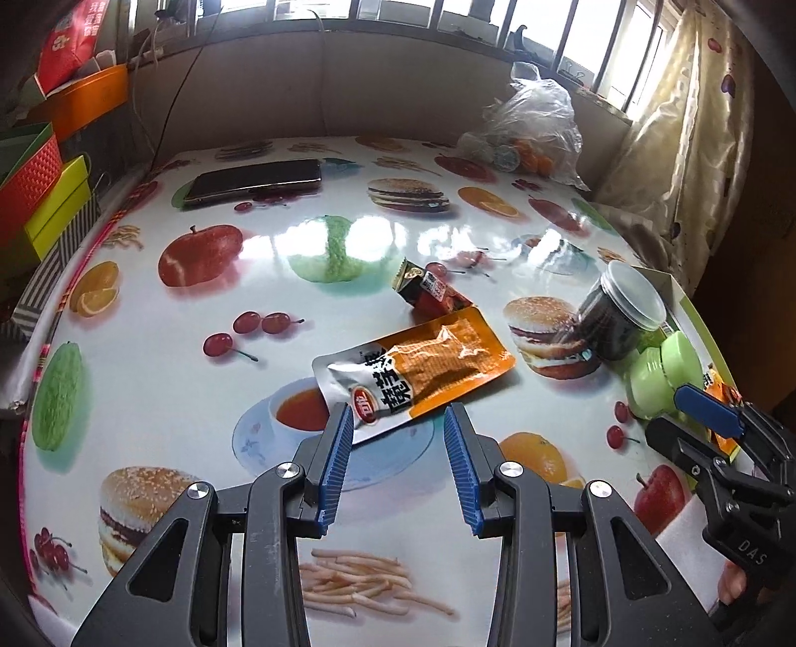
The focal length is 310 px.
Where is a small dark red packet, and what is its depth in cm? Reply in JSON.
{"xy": [424, 290], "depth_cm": 20.4}
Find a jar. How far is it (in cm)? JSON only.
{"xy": [623, 306], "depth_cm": 18.2}
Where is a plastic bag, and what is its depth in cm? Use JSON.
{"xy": [529, 133], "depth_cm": 38.0}
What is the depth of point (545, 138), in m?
0.37
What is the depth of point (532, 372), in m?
0.20
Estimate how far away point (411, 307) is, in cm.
21.5
